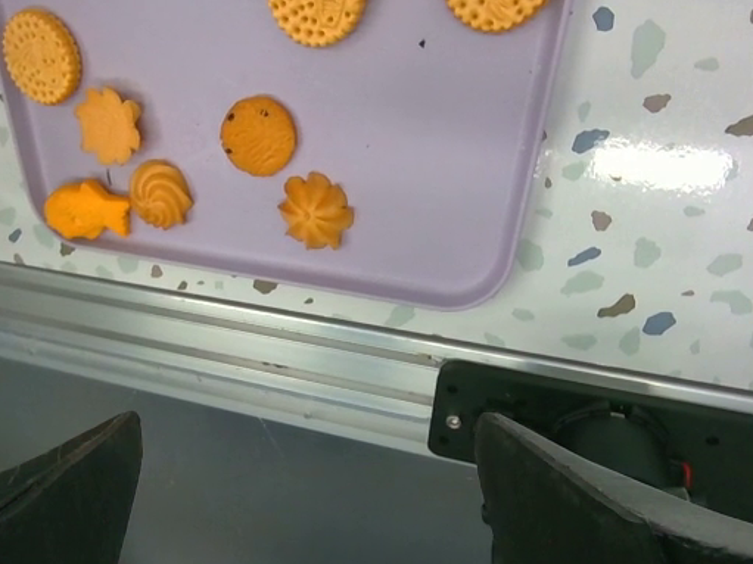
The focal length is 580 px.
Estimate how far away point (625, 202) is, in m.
0.28
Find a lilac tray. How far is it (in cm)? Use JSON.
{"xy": [420, 112], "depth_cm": 28.2}
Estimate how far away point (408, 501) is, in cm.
41.8
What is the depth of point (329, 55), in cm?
28.1
